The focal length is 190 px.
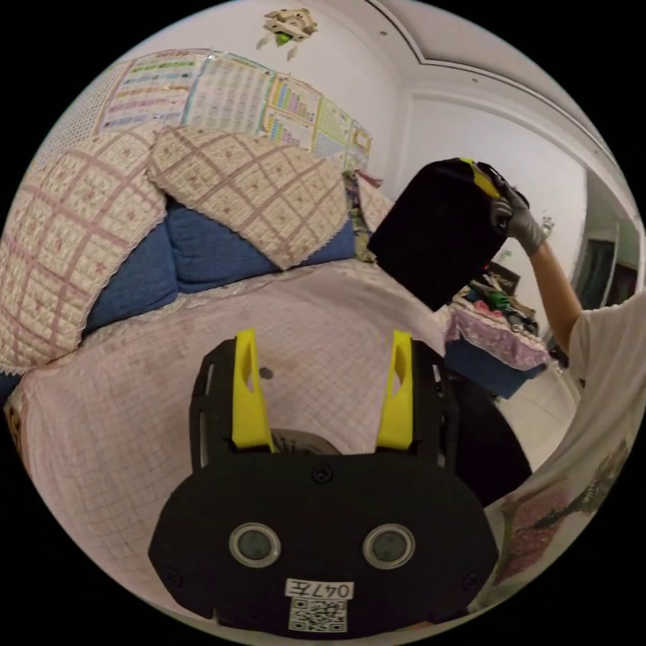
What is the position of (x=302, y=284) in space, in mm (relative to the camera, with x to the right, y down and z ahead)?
(-135, -253, 1074)

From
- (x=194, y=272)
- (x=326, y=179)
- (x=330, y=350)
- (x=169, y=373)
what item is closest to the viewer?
(x=169, y=373)

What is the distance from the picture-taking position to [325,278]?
1235 mm

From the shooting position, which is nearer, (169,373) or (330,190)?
(169,373)

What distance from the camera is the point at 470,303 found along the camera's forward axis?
5.211 ft

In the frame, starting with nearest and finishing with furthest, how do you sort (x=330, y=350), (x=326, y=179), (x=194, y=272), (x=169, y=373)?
1. (x=169, y=373)
2. (x=330, y=350)
3. (x=194, y=272)
4. (x=326, y=179)

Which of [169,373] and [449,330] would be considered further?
[449,330]

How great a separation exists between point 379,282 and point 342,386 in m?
1.105

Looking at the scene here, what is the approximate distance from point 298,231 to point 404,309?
2.667 feet

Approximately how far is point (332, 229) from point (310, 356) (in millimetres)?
1168

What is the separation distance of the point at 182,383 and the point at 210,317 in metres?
0.322

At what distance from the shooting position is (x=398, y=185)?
2897 millimetres

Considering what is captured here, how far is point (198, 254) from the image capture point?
2.435 feet

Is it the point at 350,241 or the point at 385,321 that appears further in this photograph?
the point at 350,241

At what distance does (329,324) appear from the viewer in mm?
782

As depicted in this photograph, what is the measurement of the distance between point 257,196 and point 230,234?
287 mm

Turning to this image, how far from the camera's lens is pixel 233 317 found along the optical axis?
27.31 inches

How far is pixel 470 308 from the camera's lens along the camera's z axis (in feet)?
5.013

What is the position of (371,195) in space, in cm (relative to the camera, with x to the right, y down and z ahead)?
(54.3, -156.0, 187.5)

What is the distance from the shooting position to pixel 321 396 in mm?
482

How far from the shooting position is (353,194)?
5.729ft

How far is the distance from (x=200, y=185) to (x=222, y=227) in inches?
10.32

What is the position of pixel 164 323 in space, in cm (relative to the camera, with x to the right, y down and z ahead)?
(-62.3, -1.8, 57.2)
